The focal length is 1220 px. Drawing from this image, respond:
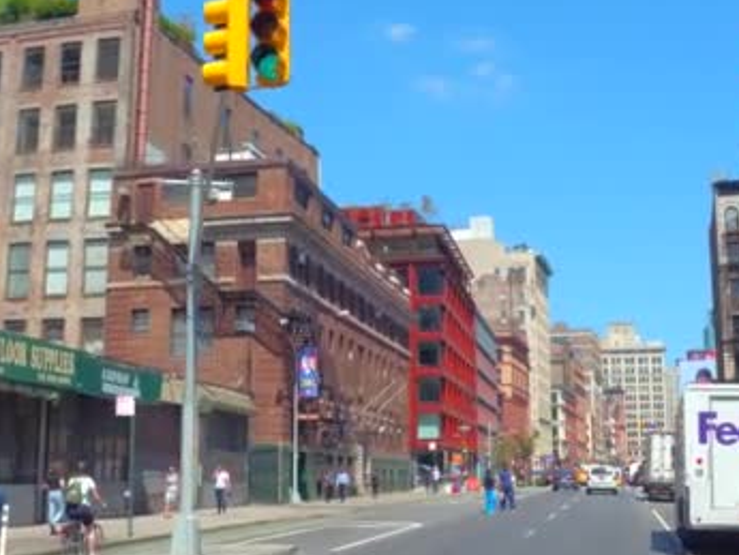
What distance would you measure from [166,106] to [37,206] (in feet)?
28.4

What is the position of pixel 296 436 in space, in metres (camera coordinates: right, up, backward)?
(-3.31, -7.21, -55.88)

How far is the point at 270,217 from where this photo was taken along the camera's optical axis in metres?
58.6

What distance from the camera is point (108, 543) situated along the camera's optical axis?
2809cm

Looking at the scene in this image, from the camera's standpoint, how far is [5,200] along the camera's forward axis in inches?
2523

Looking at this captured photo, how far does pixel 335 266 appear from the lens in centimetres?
6742

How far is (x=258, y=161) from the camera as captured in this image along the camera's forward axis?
195ft

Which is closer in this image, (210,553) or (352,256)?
(210,553)

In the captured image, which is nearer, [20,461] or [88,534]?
[88,534]

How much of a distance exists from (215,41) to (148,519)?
30.2m

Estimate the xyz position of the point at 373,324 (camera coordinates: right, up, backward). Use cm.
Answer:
(27, -296, -7702)

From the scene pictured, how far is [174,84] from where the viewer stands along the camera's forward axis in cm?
6663

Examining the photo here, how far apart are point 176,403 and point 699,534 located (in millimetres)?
24230

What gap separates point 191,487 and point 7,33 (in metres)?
49.7

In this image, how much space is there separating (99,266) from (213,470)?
16.3 metres

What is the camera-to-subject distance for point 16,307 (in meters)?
63.5

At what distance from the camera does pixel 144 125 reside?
6286cm

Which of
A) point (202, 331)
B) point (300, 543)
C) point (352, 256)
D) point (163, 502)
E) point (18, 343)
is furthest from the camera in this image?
point (352, 256)

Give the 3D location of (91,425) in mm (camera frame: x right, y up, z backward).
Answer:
(-8861, -4699, -39179)

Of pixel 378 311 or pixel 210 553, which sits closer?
pixel 210 553

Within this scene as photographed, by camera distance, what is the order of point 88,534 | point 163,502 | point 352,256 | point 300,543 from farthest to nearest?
1. point 352,256
2. point 163,502
3. point 300,543
4. point 88,534

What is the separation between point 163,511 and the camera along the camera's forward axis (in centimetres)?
4372

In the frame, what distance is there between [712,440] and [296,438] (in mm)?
35194
